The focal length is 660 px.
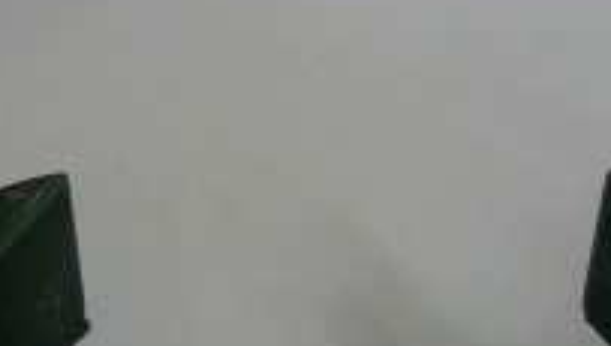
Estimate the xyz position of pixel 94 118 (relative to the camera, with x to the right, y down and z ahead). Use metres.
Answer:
(-0.079, -0.020, 0.244)

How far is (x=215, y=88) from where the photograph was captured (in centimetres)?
24.0

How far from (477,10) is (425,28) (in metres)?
0.019

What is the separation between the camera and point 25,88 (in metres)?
0.264

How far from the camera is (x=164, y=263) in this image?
7.70 inches

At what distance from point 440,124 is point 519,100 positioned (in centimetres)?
2.5

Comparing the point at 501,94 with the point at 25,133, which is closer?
the point at 501,94

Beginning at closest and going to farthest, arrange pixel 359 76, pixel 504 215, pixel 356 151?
pixel 504 215, pixel 356 151, pixel 359 76

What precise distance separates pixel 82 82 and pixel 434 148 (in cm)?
14.2

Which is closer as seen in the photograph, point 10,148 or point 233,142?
point 233,142

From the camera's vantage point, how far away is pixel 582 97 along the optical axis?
0.203m

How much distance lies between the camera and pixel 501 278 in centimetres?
17.0

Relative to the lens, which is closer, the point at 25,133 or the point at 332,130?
the point at 332,130

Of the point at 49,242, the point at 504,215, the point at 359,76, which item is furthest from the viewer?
the point at 359,76

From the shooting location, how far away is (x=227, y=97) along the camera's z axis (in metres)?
0.236

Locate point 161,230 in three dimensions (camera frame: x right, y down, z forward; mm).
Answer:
(-45, 18, 204)

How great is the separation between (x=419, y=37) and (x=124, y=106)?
110 millimetres

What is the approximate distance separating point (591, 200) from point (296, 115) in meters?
0.096

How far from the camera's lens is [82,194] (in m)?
0.220

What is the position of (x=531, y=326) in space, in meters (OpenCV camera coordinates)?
(0.056, 0.038, 0.161)

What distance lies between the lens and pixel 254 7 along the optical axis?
265 millimetres

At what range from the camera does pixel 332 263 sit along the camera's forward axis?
18.4 cm

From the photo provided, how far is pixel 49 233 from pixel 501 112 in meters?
0.154
